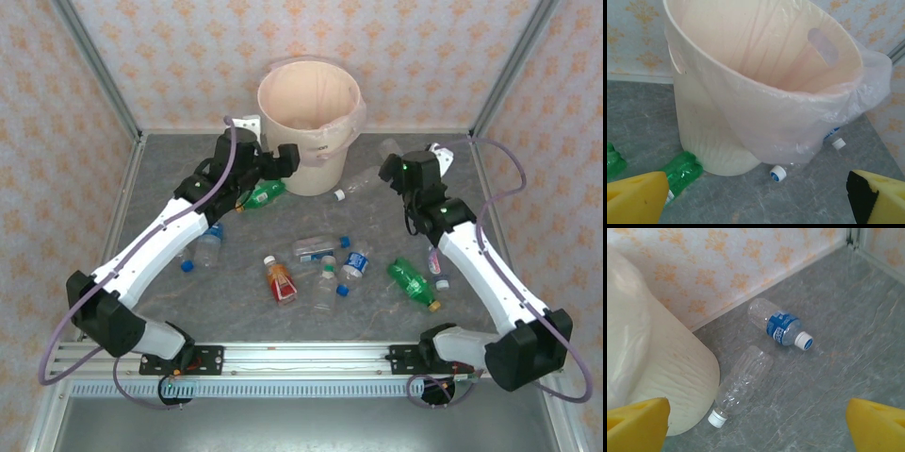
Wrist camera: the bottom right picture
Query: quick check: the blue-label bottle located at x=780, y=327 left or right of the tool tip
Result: Right
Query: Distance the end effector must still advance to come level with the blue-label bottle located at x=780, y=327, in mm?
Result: About 260 mm
